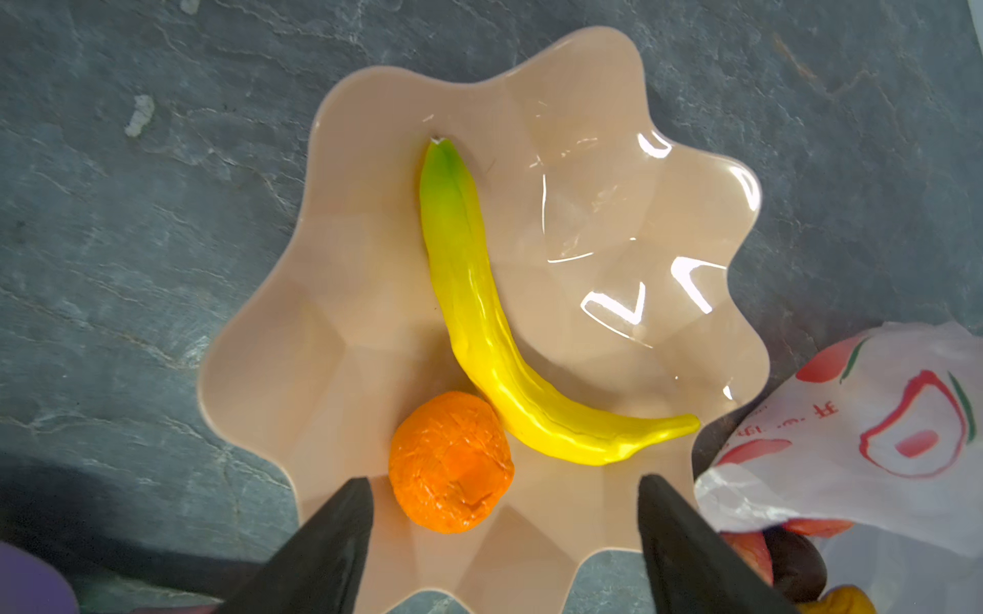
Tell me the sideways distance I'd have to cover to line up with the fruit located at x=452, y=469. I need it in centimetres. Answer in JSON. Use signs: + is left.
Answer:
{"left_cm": 1.8}
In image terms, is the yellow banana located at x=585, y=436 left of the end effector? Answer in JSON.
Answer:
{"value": false}
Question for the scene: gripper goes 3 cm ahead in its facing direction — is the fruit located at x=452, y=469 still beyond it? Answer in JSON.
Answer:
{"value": true}
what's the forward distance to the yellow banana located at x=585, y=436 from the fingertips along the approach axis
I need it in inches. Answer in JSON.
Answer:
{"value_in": 2.7}
